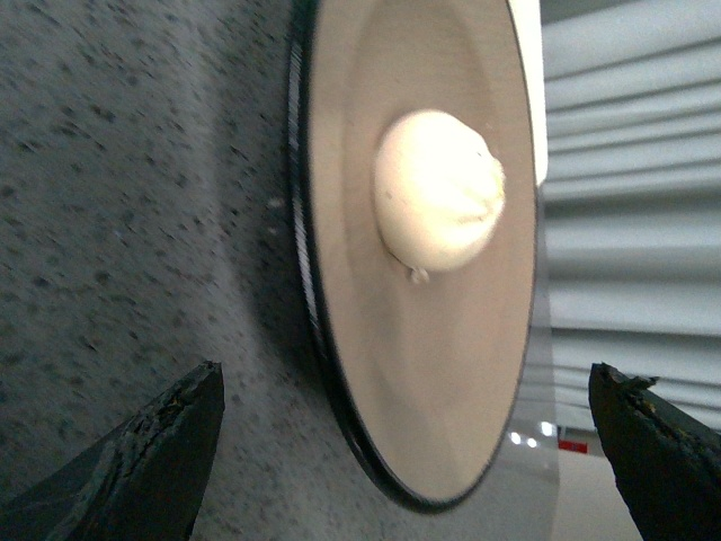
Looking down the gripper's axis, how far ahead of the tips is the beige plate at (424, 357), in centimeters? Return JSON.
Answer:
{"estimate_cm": 6.8}
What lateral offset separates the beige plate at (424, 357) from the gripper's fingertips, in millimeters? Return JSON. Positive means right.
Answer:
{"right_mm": 18}
